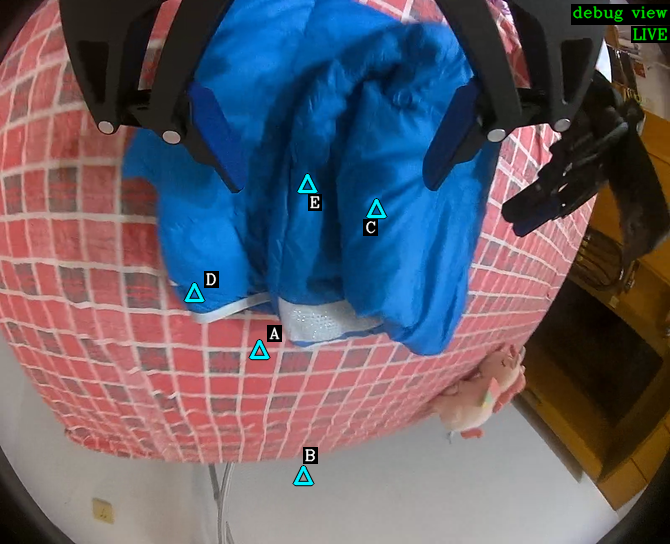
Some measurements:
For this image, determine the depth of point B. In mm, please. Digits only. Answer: 700
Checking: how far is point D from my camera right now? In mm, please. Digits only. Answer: 173
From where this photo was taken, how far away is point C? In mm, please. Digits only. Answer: 141
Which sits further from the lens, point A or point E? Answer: point A
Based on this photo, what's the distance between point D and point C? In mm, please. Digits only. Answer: 143
